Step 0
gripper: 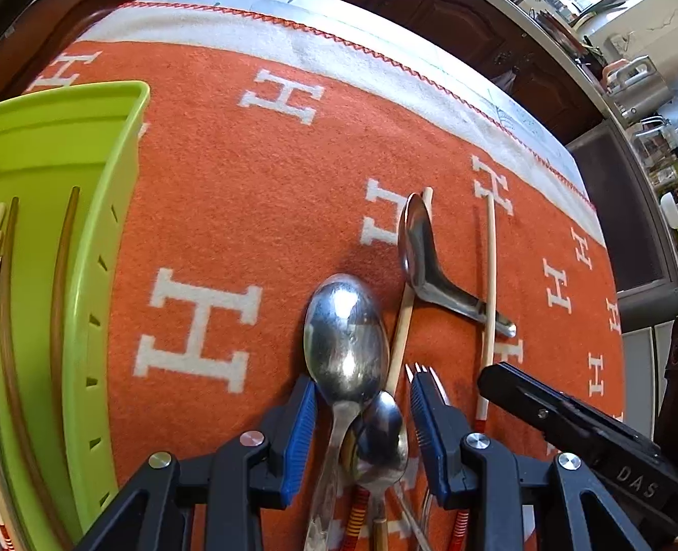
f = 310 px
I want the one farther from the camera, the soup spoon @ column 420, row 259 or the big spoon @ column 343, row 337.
The soup spoon is the more distant one.
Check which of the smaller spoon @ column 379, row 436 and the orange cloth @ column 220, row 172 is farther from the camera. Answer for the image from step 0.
The orange cloth is further.
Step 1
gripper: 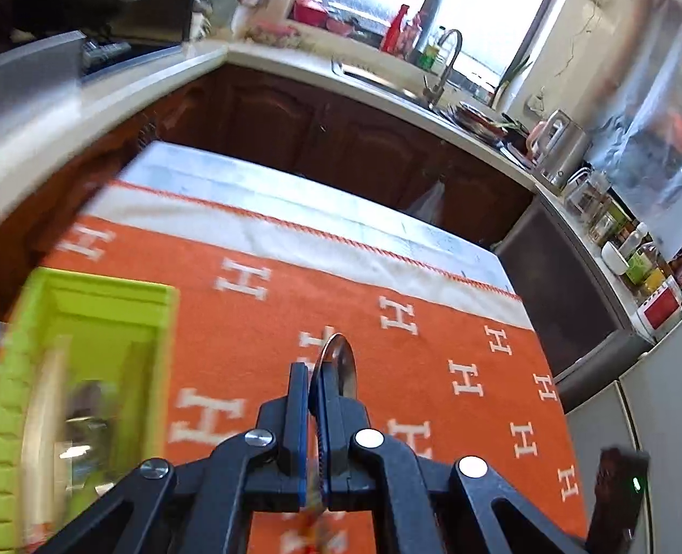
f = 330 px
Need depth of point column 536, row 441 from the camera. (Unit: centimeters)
32.6 centimetres from the camera.
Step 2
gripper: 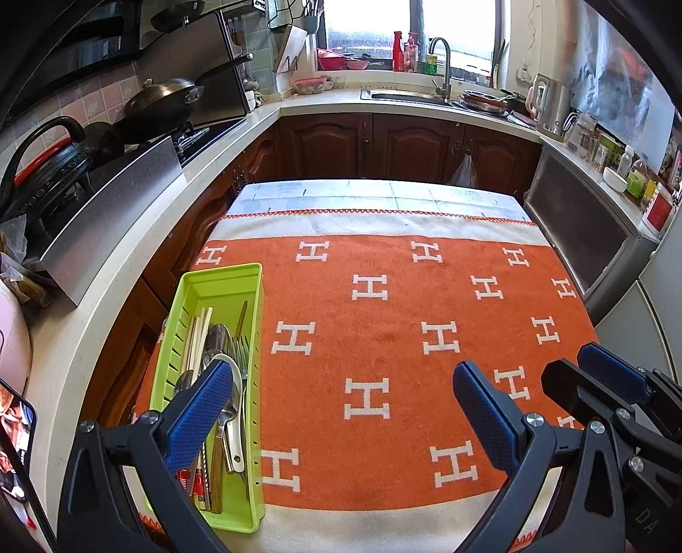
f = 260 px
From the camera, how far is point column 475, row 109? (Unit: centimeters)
Somewhere near 86.0 centimetres.
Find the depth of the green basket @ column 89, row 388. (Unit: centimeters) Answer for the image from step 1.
15.9 centimetres, roughly.
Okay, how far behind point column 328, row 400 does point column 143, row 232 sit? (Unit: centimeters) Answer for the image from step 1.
That's about 20.9 centimetres.
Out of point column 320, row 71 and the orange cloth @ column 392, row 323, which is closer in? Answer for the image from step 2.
Closer: the orange cloth @ column 392, row 323
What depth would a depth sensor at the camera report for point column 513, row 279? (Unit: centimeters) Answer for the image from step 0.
I'd estimate 20.2 centimetres.
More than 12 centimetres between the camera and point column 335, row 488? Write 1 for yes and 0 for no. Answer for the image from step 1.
0
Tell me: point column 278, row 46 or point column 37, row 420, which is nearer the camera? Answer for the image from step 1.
Looks like point column 37, row 420.
